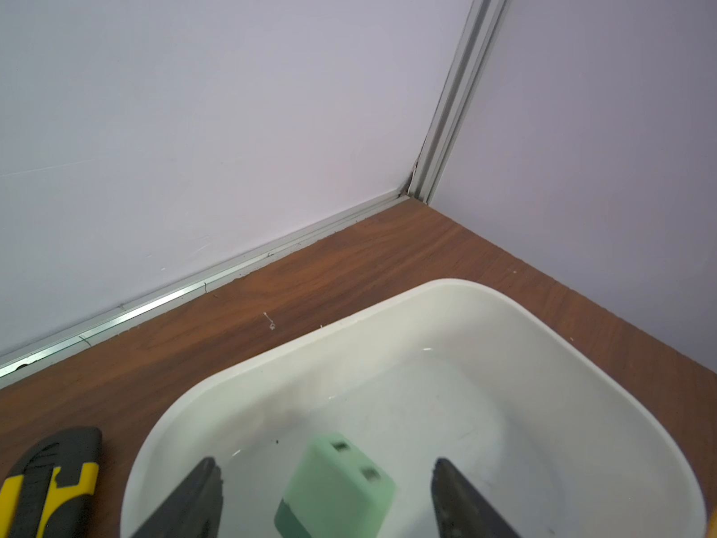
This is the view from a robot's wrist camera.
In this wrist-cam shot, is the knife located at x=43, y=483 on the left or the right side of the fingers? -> Confirmed: left.
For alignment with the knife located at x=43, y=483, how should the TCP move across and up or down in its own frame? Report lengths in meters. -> You'd move 0.135 m left and 0.054 m down.
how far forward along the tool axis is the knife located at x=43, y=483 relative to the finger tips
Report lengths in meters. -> Something like 0.029 m.
